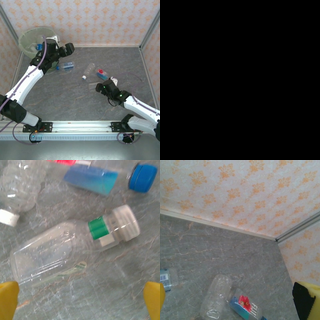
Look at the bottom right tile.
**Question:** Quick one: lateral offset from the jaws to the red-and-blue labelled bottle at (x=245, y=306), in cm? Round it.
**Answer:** The horizontal offset in the image from the tool tip to the red-and-blue labelled bottle at (x=245, y=306) is 6 cm right.

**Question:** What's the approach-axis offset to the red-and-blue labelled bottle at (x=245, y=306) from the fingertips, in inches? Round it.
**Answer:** Only counting the approach direction, the red-and-blue labelled bottle at (x=245, y=306) is forward of the fingertip plane by 8 in.

